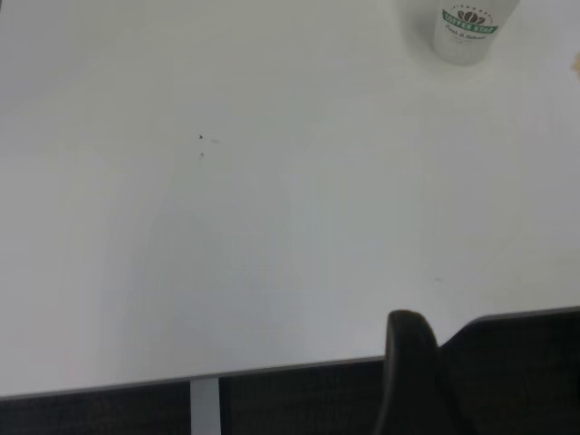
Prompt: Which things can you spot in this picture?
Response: White table, printed cup, black rounded object

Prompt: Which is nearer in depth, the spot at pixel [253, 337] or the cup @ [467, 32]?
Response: the spot at pixel [253, 337]

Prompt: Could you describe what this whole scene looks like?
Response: A mostly bare white tabletop fills the view, with a few tiny dark specks on it. A pale cup with a green and dark printed logo stands near the top right. Along the bottom there is a dark area beyond the table's edge, with a black rounded object in front of it.

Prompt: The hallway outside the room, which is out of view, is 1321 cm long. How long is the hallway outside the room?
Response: The hallway outside the room is 1321 cm long.

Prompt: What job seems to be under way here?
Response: Unclear; possibly handling a cup

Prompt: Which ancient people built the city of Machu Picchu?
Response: Machu Picchu was built by the Inca.

